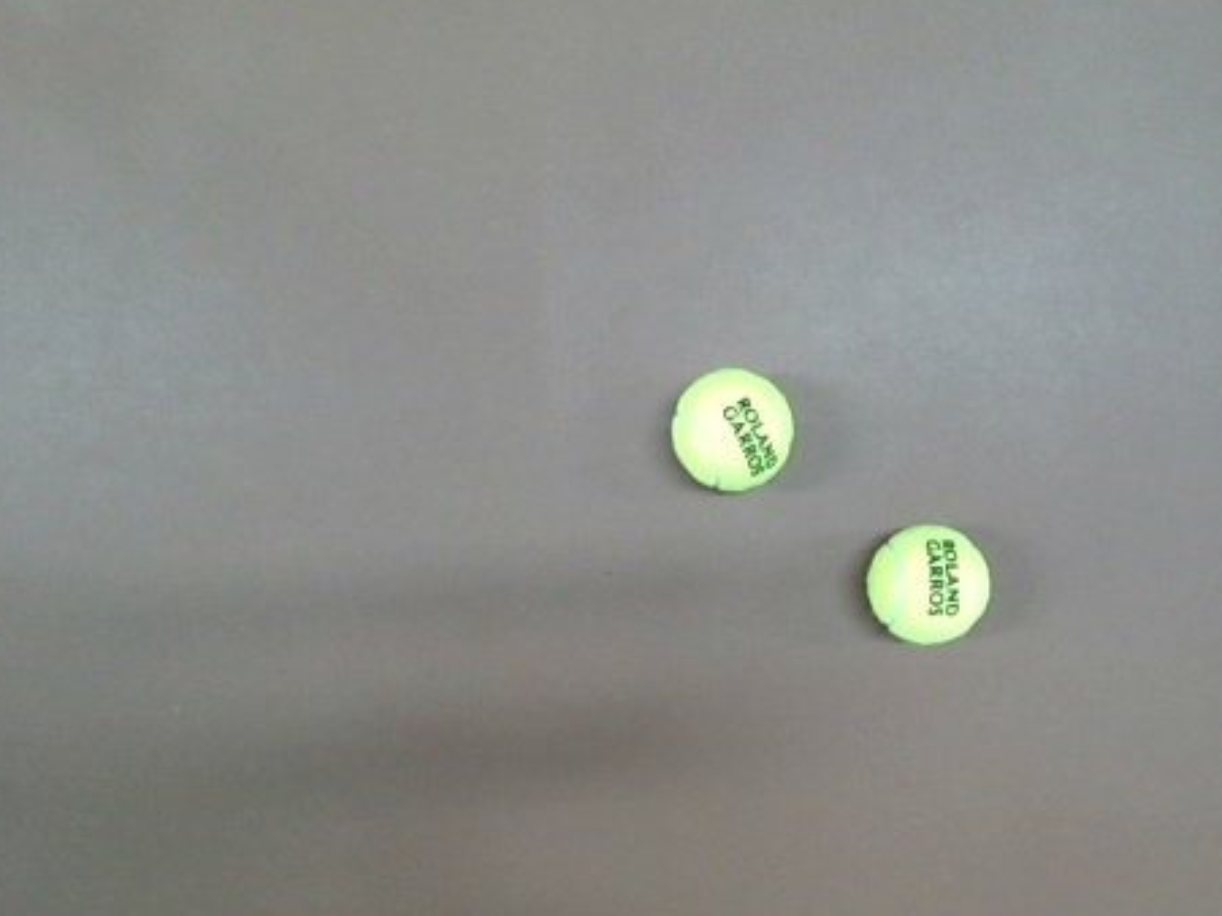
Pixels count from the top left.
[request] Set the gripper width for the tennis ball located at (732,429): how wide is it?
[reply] ~7 centimetres.
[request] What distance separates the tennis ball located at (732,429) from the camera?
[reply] ~57 centimetres.
